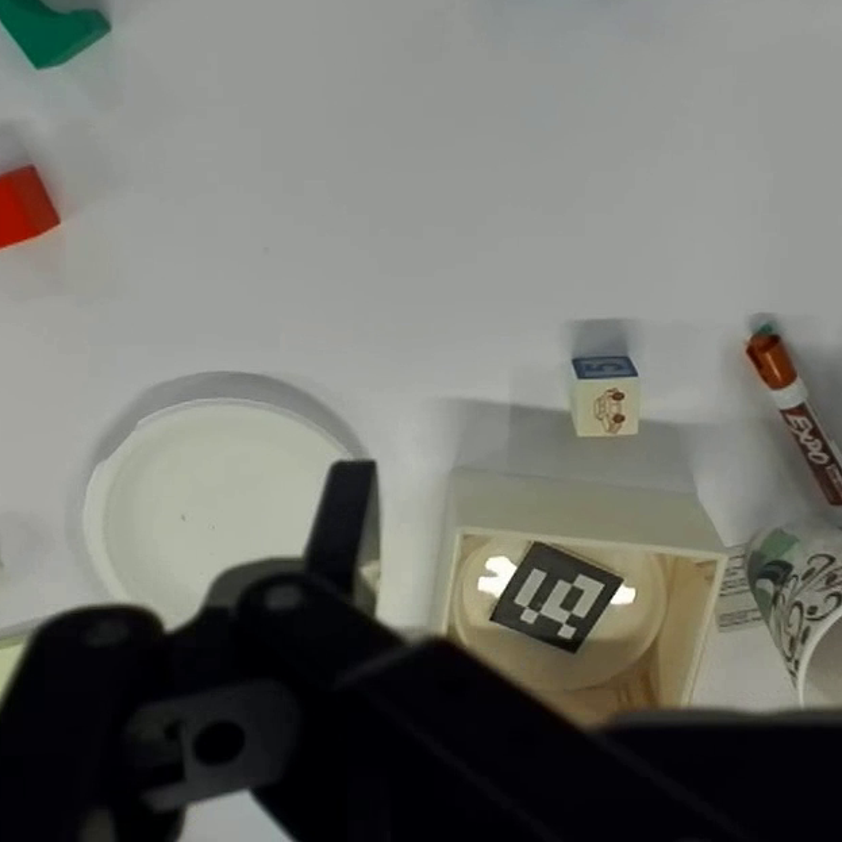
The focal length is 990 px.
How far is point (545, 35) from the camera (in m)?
0.45
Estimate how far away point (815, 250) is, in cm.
48.3
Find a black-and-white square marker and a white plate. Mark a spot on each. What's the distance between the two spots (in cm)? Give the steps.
Black-and-white square marker: pixel (560, 589), depth ≈ 54.2 cm
White plate: pixel (206, 488), depth ≈ 51.8 cm
Difference across the image ≈ 19.6 cm
Depth difference = 54.2 − 51.8 = 2.4 cm
Total distance = √(difference across the image² + depth difference²) = √(19.6² + 2.4²) = 19.7 cm
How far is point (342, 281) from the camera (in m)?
0.48
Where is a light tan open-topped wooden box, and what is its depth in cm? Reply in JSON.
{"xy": [621, 621], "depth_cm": 55.0}
